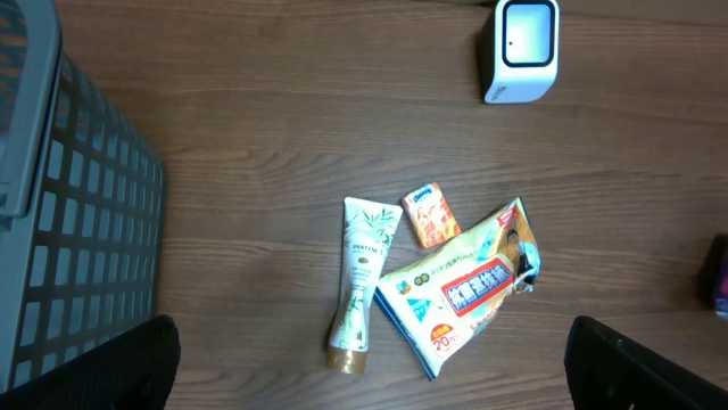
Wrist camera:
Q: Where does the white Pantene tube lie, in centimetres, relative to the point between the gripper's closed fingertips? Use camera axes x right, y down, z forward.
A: [0.7, -2.0, 38.6]
